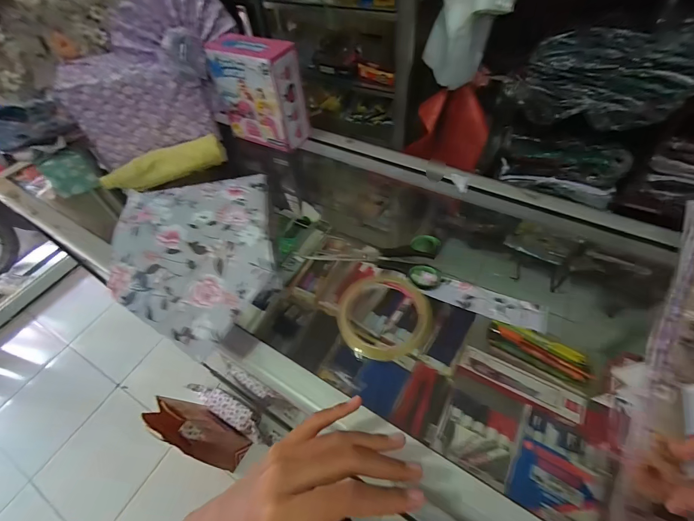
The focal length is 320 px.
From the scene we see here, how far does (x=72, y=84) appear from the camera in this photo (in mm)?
435

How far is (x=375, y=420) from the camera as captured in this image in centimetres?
28.7

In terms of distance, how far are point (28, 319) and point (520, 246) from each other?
230.0 centimetres

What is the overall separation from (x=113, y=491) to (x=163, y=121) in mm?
1604

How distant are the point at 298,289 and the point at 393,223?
113.7cm

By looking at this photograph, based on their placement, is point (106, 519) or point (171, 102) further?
point (106, 519)

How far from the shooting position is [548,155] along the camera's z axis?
40.12 inches

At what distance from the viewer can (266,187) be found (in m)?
0.372

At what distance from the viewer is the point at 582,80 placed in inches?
31.76

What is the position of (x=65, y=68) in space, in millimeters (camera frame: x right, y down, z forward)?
(-427, -292, 490)

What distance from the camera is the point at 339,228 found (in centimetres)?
173.7

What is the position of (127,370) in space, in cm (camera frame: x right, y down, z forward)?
(-98.7, 49.3, 145.3)

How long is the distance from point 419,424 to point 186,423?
3.173 feet

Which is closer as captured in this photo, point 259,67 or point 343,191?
point 259,67

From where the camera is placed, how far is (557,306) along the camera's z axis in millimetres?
1416

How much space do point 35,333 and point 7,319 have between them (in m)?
0.160

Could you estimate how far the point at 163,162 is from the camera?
497mm

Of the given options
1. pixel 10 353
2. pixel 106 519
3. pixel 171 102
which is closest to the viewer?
pixel 171 102

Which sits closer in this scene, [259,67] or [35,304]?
[259,67]

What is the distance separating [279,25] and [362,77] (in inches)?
25.15

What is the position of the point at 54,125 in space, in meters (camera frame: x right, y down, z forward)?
(-0.415, -0.191, 0.458)

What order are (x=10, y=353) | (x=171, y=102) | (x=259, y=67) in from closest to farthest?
(x=259, y=67)
(x=171, y=102)
(x=10, y=353)

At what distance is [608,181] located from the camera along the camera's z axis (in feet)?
3.199
